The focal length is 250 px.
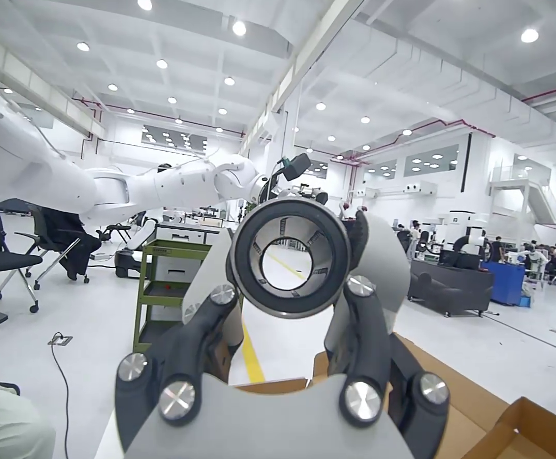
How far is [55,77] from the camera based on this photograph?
5320 mm

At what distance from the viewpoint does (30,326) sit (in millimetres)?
1672

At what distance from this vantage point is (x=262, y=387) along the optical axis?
1.817 feet

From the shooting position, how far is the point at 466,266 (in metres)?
3.14

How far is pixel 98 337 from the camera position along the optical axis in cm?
171.8

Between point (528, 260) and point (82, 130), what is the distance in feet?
35.06

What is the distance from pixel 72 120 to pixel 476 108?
8951mm

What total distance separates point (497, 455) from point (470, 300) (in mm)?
3453

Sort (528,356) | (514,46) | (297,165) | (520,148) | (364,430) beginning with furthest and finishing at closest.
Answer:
(520,148), (514,46), (528,356), (297,165), (364,430)

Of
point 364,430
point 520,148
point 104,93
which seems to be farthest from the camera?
point 104,93

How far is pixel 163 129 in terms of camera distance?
664.9 centimetres

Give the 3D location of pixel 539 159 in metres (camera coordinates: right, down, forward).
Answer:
(5.865, -1.570, 4.988)

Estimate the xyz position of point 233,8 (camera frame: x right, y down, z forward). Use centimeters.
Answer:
(-65.3, -317.3, 339.6)

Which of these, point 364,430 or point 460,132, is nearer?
point 364,430

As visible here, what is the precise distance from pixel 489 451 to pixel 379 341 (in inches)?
17.13

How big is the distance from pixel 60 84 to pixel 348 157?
737.3 cm

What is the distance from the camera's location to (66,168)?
15.63 inches

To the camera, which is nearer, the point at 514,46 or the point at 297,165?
the point at 297,165

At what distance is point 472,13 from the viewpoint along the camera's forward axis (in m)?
2.96

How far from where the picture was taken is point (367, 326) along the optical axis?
74 millimetres

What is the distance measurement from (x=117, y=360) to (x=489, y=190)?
6.80m

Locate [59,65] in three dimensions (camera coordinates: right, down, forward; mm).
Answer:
(-4674, -3499, 4935)

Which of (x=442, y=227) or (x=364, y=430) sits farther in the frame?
(x=442, y=227)
